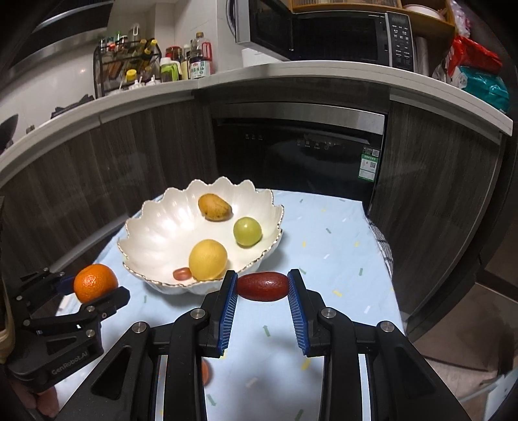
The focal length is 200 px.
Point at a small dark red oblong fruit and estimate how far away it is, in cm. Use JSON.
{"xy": [263, 286], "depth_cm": 10.8}
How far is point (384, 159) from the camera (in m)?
0.40
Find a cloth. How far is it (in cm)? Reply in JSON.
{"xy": [340, 259], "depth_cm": 30.7}
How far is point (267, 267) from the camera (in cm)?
30.6
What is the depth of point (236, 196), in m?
0.41
